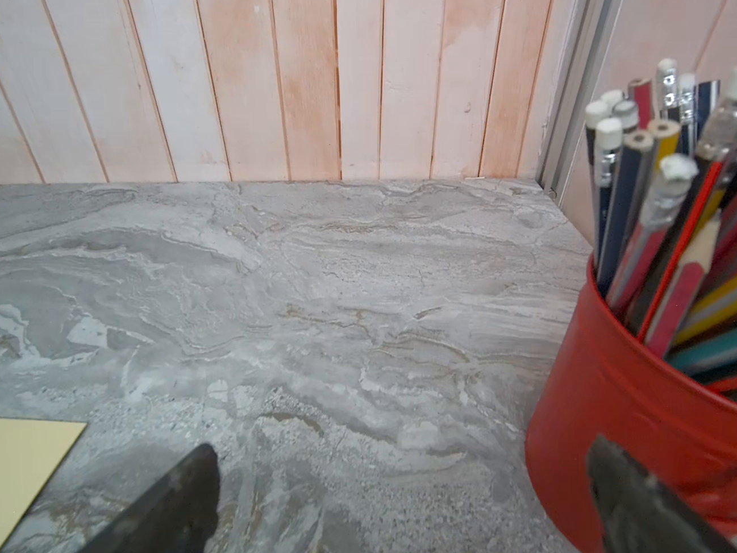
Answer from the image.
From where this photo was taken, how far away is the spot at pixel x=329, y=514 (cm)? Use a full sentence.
The range from the camera to the spot at pixel x=329, y=514 is 19.8 cm.
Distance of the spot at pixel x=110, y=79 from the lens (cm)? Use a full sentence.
The camera is separated from the spot at pixel x=110, y=79 by 42.3 cm.
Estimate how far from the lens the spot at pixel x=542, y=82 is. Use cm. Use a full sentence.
The spot at pixel x=542, y=82 is at a depth of 42.1 cm.
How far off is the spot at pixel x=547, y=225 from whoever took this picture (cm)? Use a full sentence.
The picture puts the spot at pixel x=547, y=225 at a depth of 39.3 cm.
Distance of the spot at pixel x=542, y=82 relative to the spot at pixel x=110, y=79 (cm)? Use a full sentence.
The straight-line distance between the spot at pixel x=110, y=79 and the spot at pixel x=542, y=82 is 47.9 cm.
